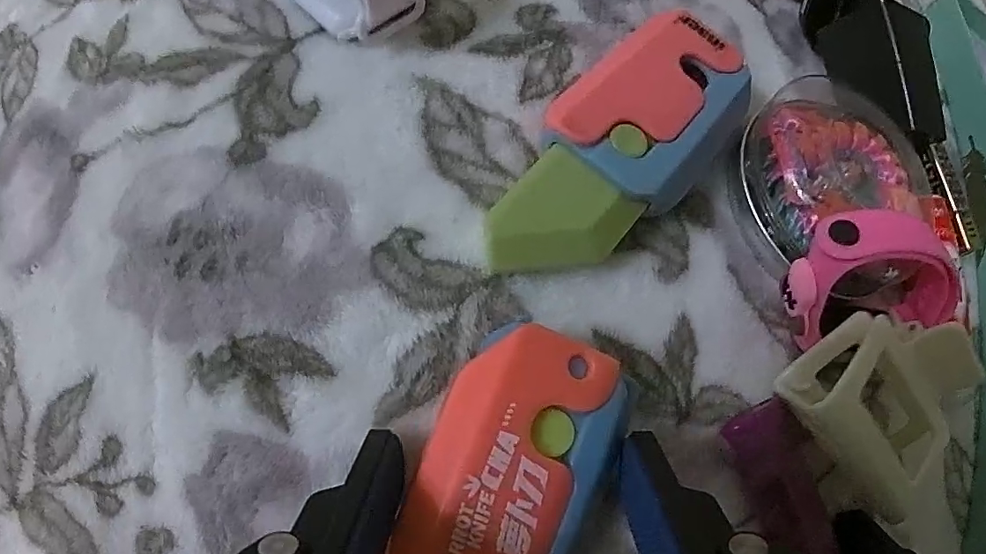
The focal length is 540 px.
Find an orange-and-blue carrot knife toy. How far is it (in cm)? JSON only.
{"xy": [631, 136], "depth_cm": 13.1}
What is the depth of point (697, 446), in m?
0.132
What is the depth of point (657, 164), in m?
0.130
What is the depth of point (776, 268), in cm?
14.9
